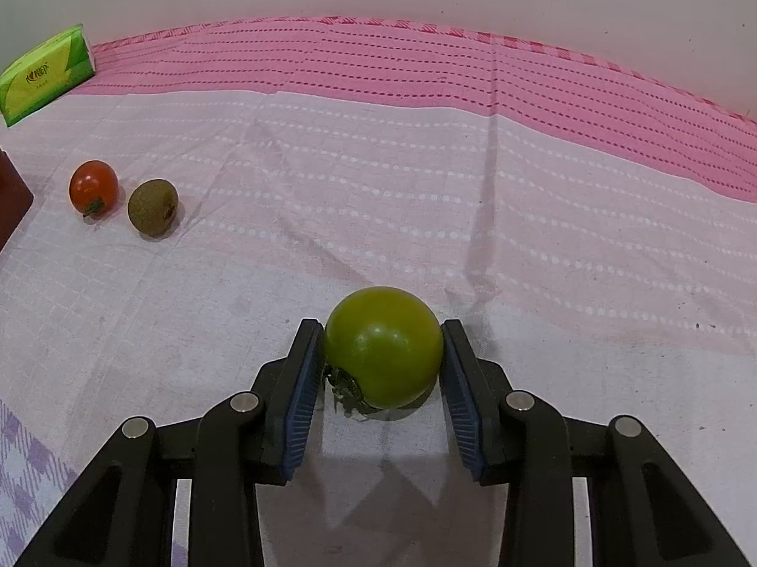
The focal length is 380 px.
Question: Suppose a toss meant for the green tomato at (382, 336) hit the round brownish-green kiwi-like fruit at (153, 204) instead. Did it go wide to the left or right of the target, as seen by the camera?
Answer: left

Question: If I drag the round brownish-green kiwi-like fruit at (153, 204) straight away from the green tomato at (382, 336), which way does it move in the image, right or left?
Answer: left

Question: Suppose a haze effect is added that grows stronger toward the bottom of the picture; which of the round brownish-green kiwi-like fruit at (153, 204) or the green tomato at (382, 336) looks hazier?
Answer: the green tomato

